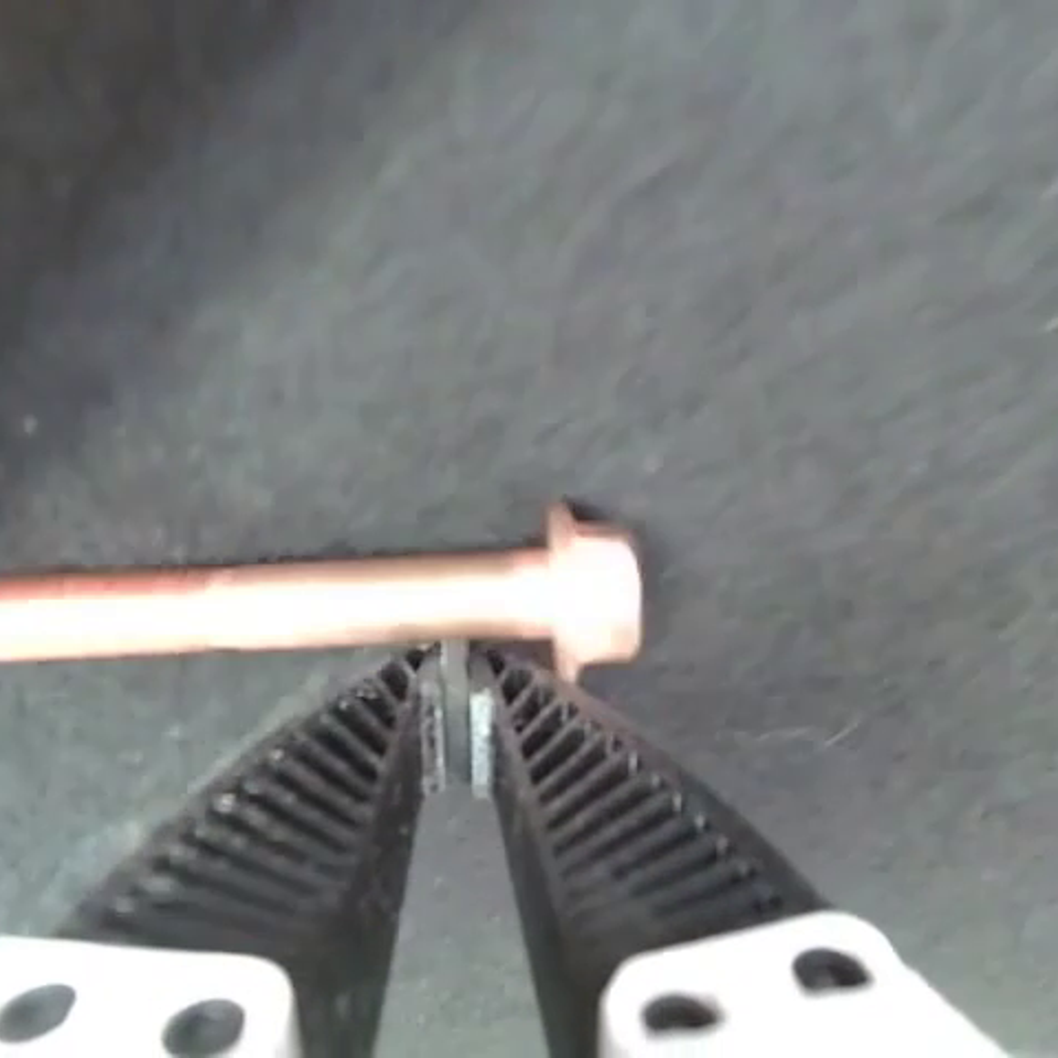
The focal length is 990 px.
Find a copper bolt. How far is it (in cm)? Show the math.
Position in the image: (567, 594)
Endpoints: (22, 575), (639, 594)
Size in pixels = sqrt((639 - 22)^2 + (594 - 575)^2) = 617 px
True size ≈ 7.7 cm
Distance = focal length * true size / size in pixels = 990 * 7.7 / 617 = 12.4 cm
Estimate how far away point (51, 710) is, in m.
0.14
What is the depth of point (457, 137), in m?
0.10
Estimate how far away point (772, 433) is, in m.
0.12
